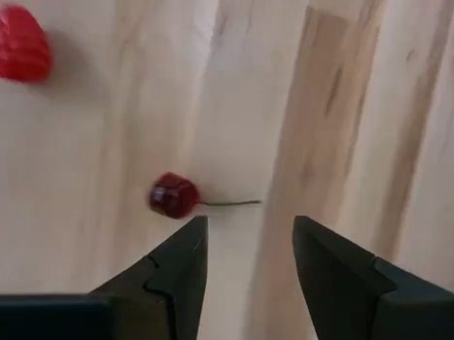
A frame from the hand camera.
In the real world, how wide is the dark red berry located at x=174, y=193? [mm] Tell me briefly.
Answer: I'd put it at 20 millimeters.
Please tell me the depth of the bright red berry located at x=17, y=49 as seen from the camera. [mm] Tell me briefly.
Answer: The depth is 113 millimeters.
